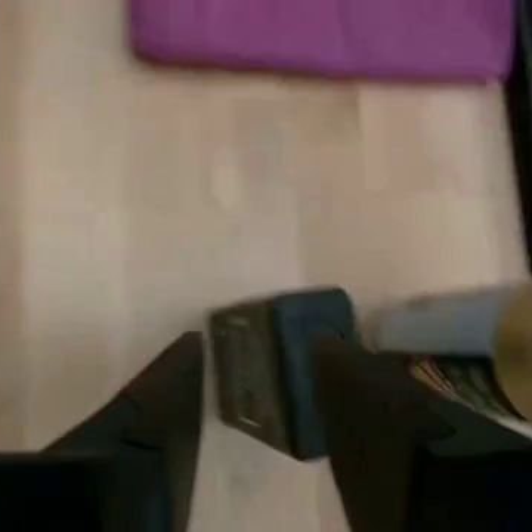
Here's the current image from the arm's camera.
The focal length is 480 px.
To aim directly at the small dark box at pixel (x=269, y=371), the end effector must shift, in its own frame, down.
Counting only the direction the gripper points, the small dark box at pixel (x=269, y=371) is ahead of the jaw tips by 4.8 centimetres.
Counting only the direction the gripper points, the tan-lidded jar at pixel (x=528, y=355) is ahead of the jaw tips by 4.5 centimetres.
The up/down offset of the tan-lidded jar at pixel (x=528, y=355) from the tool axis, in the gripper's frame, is 2.8 centimetres down.
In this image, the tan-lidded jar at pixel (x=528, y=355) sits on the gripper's right.
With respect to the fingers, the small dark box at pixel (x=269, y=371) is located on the right.
